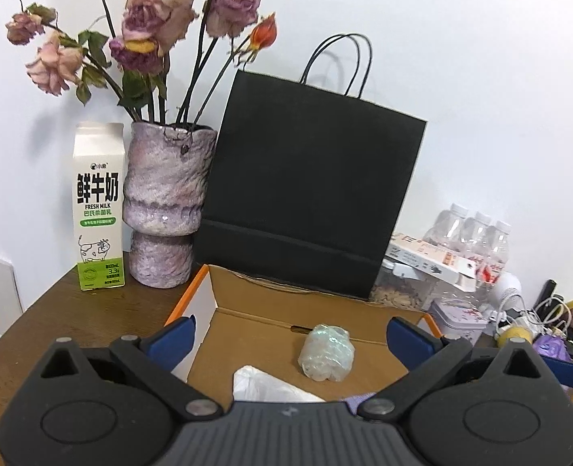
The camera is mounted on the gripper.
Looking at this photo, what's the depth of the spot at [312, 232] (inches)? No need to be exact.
16

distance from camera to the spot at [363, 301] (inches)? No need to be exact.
16

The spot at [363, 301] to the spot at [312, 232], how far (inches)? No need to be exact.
5

